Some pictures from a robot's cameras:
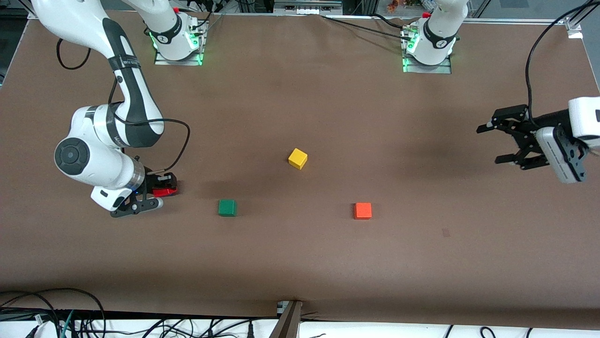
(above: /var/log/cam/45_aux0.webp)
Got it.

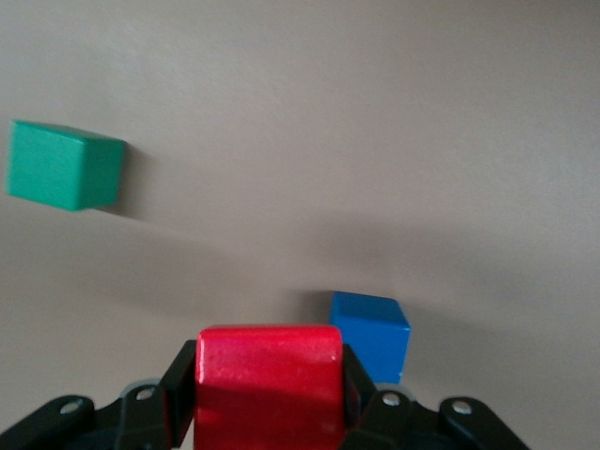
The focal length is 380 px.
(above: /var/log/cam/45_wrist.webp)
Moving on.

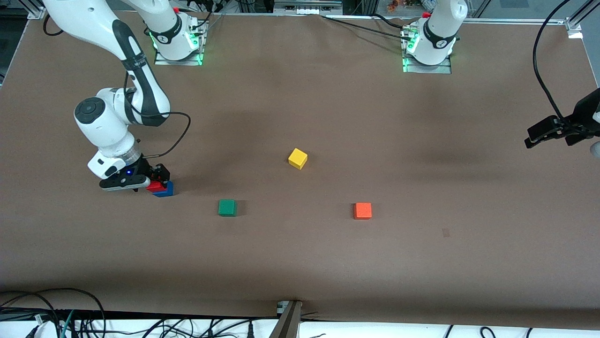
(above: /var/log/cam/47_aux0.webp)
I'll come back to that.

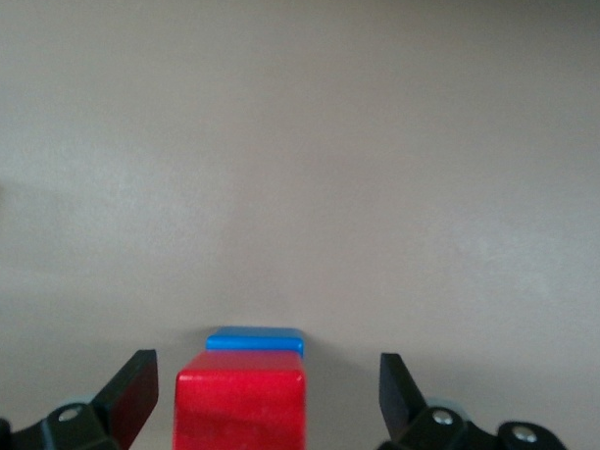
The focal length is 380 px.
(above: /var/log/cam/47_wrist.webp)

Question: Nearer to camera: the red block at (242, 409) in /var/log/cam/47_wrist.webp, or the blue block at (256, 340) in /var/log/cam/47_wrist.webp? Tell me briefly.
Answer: Should be the red block.

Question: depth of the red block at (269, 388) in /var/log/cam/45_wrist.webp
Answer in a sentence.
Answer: The depth is 0.126 m.

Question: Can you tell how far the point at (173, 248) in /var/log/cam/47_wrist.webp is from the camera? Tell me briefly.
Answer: 0.244 m, roughly.

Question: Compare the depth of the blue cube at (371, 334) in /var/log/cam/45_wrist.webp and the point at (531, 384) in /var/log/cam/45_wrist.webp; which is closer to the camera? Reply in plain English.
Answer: The blue cube at (371, 334) in /var/log/cam/45_wrist.webp, by the look of it.

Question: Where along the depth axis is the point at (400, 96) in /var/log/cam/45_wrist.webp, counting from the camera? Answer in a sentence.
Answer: It's about 0.268 m away.

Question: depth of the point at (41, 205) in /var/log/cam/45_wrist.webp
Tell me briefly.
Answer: Approximately 0.299 m.

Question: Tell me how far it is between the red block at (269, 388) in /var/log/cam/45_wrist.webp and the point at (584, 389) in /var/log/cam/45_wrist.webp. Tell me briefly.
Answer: roughly 0.304 m

